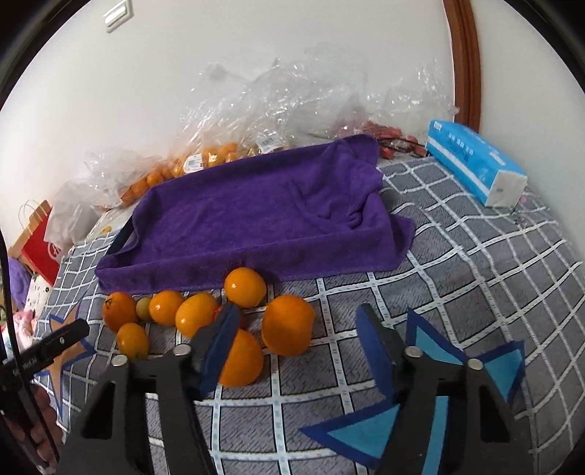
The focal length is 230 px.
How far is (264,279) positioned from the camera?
18.6 centimetres

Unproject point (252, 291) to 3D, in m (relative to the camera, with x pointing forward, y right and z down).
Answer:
(0.165, -0.033, 0.032)

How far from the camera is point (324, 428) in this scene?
0.10 m

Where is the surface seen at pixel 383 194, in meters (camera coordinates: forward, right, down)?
(0.244, 0.102, -0.063)

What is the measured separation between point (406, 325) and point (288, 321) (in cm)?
8.4

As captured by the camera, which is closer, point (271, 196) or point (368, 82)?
point (271, 196)

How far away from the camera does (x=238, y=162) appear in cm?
32.2

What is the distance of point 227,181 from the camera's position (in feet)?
1.08

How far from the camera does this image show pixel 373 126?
1.131 feet

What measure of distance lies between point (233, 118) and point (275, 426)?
1.523ft

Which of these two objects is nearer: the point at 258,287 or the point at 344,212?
the point at 258,287

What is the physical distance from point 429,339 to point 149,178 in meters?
0.55

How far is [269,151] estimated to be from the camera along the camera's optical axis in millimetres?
359

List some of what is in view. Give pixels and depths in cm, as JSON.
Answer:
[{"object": "purple towel", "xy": [263, 212], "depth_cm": 26.1}, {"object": "blue tissue pack", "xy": [475, 168], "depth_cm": 19.8}]

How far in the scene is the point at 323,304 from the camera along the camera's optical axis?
16.6 centimetres

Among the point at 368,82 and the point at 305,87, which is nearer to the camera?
the point at 305,87

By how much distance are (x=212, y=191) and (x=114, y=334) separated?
25.0cm

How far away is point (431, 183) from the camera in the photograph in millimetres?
245
